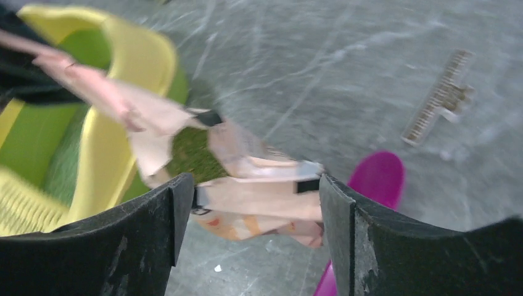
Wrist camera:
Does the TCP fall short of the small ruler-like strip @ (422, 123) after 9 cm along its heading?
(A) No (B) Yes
B
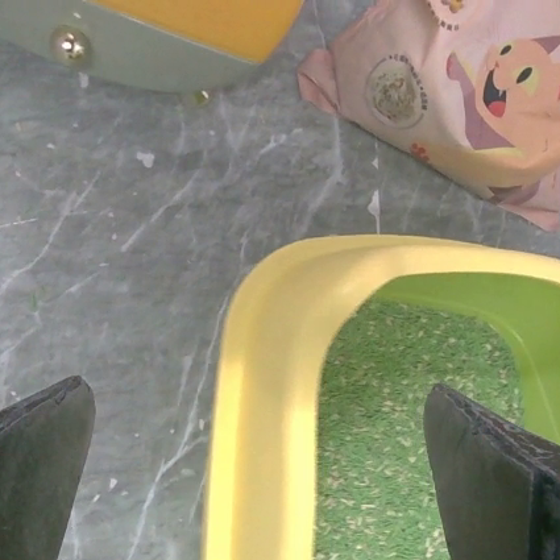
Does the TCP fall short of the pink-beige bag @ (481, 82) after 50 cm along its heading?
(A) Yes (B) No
B
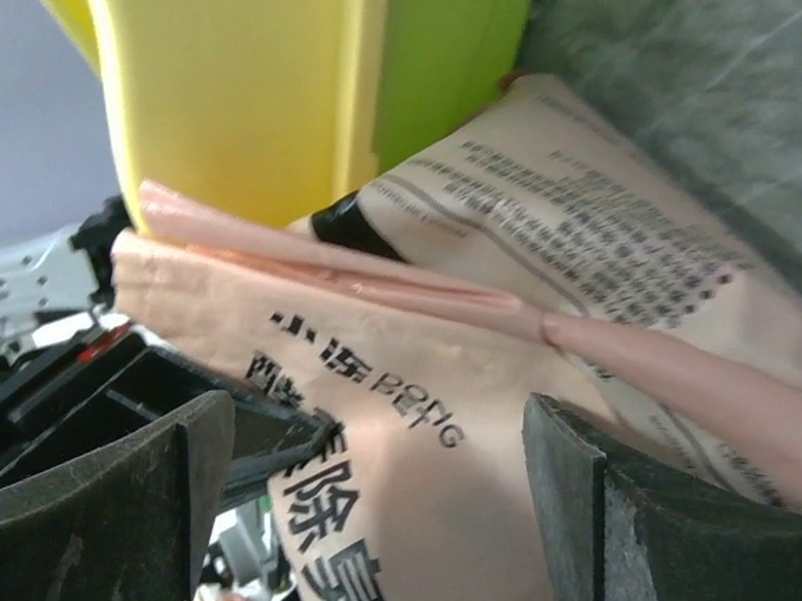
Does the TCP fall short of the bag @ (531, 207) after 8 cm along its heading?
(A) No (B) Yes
A
